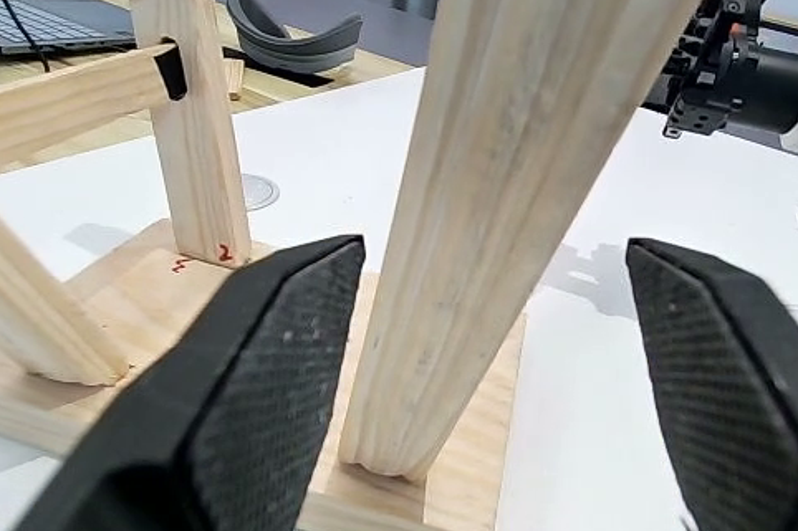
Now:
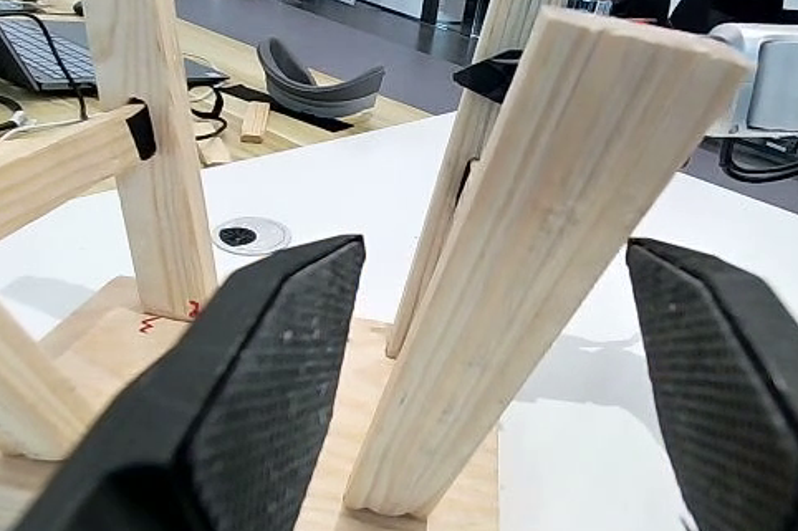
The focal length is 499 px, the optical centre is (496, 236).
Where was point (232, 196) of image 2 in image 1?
hidden
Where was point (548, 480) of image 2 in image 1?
[554, 410]
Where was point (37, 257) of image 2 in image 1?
[14, 221]
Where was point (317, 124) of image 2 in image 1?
[294, 80]
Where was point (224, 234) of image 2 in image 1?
hidden
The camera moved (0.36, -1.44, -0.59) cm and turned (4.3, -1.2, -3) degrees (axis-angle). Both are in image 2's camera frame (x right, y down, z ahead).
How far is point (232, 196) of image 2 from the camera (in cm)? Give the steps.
Same point in image 1: hidden, so can't triangulate
Depth ≈ 44.5 cm
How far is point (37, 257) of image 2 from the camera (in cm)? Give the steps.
Same point in image 1: (14, 221)
Lens distortion: small
Without the rotation = (14, 221) rotated by (-4.3, 1.2, 3) degrees = (35, 234)
Shift in y = 234 − 257 = -23 px
Pixels from centre = 234 − 236 = -2 px
Depth = (focal length × move down − pixels from centre × move ahead) ÷ shift = (499 × (-1.44) − (-2) × (-0.59)) ÷ (-23) = (-718.56 − 1.18) ÷ (-23) = -719.74 ÷ (-23) = 31.3 cm
